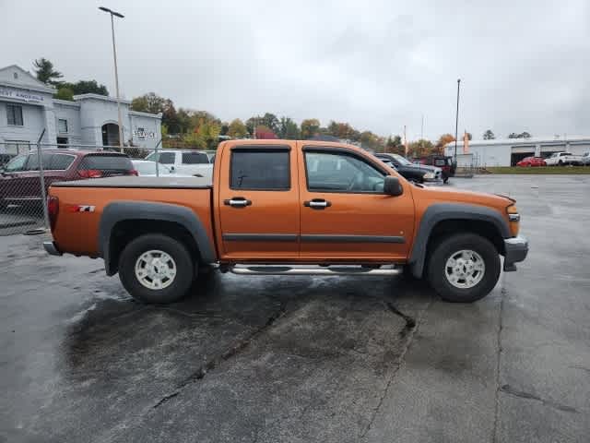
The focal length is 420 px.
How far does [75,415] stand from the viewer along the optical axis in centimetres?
279

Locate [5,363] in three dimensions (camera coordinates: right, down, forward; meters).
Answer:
(-2.43, 1.19, 3.52)

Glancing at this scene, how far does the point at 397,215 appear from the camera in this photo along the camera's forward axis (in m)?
4.70

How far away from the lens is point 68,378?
327 cm

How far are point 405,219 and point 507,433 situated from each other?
8.23ft

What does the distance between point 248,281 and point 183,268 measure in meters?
1.21

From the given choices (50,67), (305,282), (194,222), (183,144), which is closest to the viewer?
(194,222)

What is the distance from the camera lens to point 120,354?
3674 millimetres

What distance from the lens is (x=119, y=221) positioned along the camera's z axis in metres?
4.66

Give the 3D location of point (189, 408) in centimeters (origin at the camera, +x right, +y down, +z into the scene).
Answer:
(-72, 128, 288)

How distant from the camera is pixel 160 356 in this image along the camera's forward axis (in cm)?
363

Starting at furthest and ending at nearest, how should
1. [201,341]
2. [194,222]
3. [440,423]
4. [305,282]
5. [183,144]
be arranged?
[183,144]
[305,282]
[194,222]
[201,341]
[440,423]

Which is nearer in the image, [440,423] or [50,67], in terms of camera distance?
[440,423]

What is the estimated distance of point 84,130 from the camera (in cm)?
4075

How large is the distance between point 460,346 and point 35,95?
4112 cm

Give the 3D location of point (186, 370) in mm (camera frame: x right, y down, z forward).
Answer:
(-877, 1206, 3391)

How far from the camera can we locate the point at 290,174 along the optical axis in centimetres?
475

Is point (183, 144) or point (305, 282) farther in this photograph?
point (183, 144)

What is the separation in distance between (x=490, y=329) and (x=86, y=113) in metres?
43.8

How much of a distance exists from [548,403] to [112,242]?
14.7ft

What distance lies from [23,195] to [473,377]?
11.2 metres

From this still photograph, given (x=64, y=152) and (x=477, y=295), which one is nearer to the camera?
(x=477, y=295)

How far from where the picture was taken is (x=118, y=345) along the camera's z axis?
386cm
